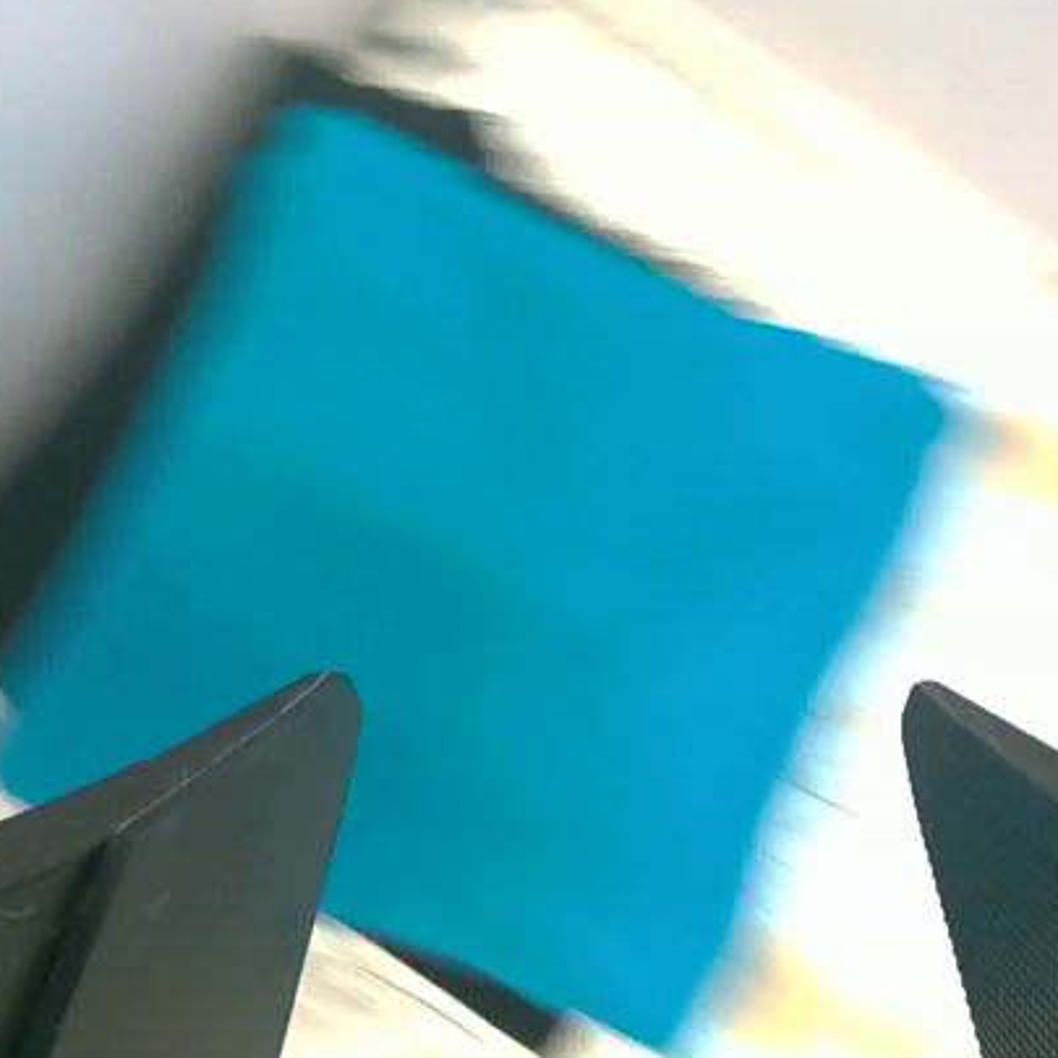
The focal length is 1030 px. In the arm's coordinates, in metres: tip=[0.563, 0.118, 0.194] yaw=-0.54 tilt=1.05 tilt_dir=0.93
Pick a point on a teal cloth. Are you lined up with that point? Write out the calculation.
Teal cloth: at (450, 458)
Spot straight below the gripper: (540, 725)
Offset right in the picture ≈ -0.027 m
Offset up in the picture ≈ 0.077 m
Picture right, in the arm's axes = (cos(yaw), sin(yaw)) = (cos(-0.54), sin(-0.54)) = (0.858, -0.514)
Picture up, in the arm's axes = (-sin(yaw), cos(yaw)) = (0.514, 0.858)
Move = offset right * picture right + offset up * picture up = -0.027 * (0.858, -0.514) + 0.077 * (0.514, 0.858) = (0.016, 0.080) m
New position = tip + move = (0.563, 0.118) + (0.016, 0.080) = (0.579, 0.198) m
Length of the move = sqrt(0.016^2 + 0.080^2) = 0.082 m
Lined up (within 0.02 m)? 0.082 >= 0.02, so no
